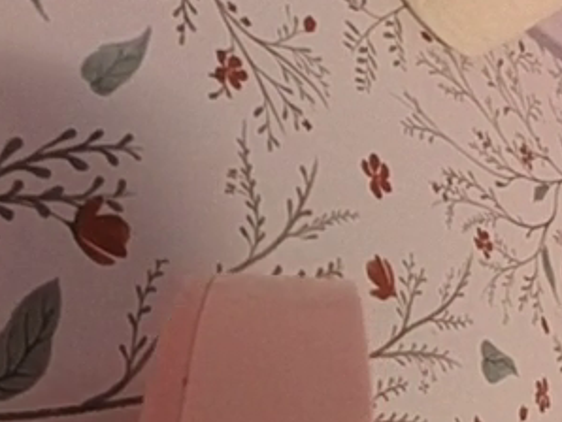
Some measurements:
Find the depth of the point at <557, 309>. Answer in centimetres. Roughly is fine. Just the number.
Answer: 32
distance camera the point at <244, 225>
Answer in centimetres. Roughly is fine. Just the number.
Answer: 19
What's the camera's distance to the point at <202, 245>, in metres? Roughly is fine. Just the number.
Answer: 0.17
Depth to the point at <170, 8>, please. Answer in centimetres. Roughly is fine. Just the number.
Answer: 19
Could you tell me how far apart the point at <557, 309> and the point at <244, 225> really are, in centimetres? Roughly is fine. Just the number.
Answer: 21
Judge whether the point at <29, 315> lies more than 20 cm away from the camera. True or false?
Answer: False
